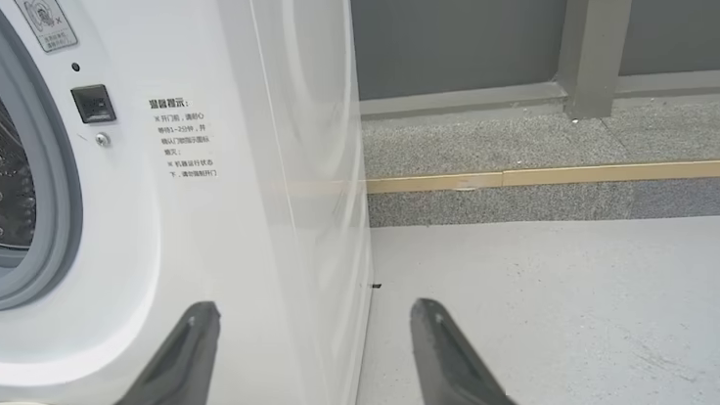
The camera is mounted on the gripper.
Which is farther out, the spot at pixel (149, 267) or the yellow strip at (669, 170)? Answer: the yellow strip at (669, 170)
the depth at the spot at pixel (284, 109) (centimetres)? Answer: 33.5cm
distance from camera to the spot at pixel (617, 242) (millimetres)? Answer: 922mm
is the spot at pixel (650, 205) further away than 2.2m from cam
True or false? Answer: false
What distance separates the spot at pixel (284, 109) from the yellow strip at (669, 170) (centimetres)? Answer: 85.2cm
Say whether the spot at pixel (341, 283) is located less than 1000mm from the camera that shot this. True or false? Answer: true
